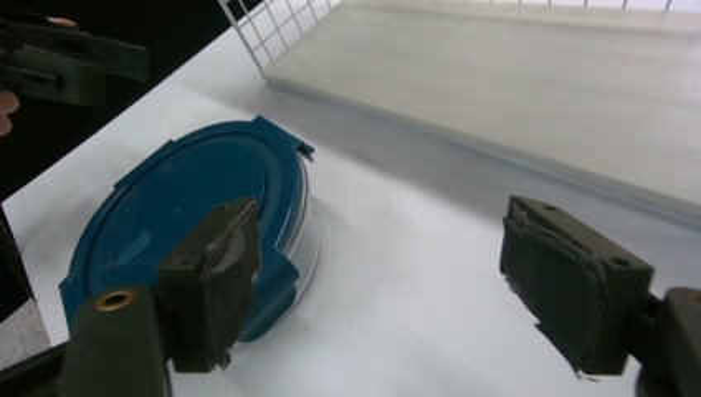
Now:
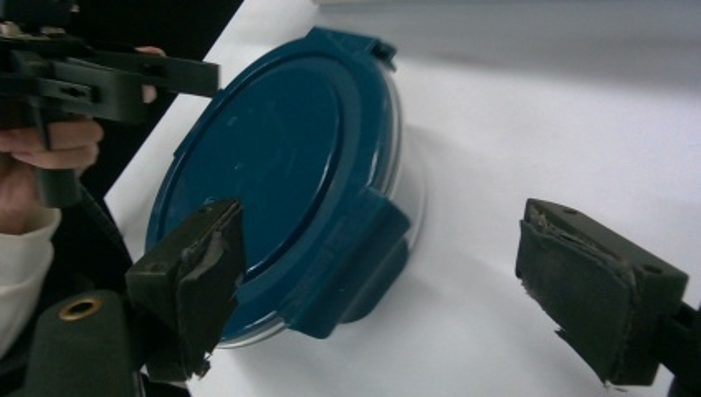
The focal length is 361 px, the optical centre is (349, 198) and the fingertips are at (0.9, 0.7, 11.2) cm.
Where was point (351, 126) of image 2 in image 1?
[272, 196]
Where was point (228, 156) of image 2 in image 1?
[168, 200]
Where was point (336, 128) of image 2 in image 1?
[261, 195]
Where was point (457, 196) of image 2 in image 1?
[341, 260]
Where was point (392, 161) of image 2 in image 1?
[296, 227]
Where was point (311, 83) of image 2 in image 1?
[247, 158]
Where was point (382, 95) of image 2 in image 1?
[297, 177]
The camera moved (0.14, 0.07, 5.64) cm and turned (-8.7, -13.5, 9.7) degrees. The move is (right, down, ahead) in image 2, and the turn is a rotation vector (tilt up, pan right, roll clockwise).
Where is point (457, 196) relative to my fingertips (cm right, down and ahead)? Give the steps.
Match in image 1: (341, 260)
Lens distortion: small
Without the rotation = (341, 260) rotated by (8.7, 13.5, -9.7) degrees = (433, 199)
Parallax in x = 433 − 457 = -24 px
Pixels from centre = 433 − 349 = 84 px
Depth = (focal length × move right − pixels from centre × move ahead) / parallax = (361 × 0.14 − 84 × 5.64) / (-24) = (50.54 − 473.76) / (-24) = -423.22 / (-24) = 17.6 cm
Right of the camera = (x − centre x) × depth / focal length = (457 − 349) × 17.6 / 361 = 5.3 cm
Down from the camera = (y − centre y) × depth / focal length = (196 − 198) × 17.6 / 361 = -0.1 cm
From the fingertips = (right, down, depth) − fingertips = (5.3, -0.1, 17.6) − (0.9, 0.7, 11.2) = (4.4, -0.8, 6.4) cm
Between the fingers? no
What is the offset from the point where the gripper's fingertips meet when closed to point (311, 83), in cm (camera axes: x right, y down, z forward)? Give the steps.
Match in image 1: (247, 158)
Lens distortion: small
Without the rotation = (247, 158) rotated by (8.7, 13.5, -9.7) degrees = (323, 115)
Parallax in y = 115 − 83 = 32 px
Pixels from centre = 115 − 198 = -83 px
Depth = (focal length × move down − pixels from centre × move ahead) / parallax = (361 × 0.07 − (-83) × 5.64) / 32 = (25.27 − (-468.12)) / 32 = 493.39 / 32 = 15.4 cm
Right of the camera = (x − centre x) × depth / focal length = (311 − 349) × 15.4 / 361 = -1.6 cm
Down from the camera = (y − centre y) × depth / focal length = (83 − 198) × 15.4 / 361 = -4.9 cm
From the fingertips = (right, down, depth) − fingertips = (-1.6, -4.9, 15.4) − (0.9, 0.7, 11.2) = (-2.5, -5.6, 4.2) cm
Between the fingers? no
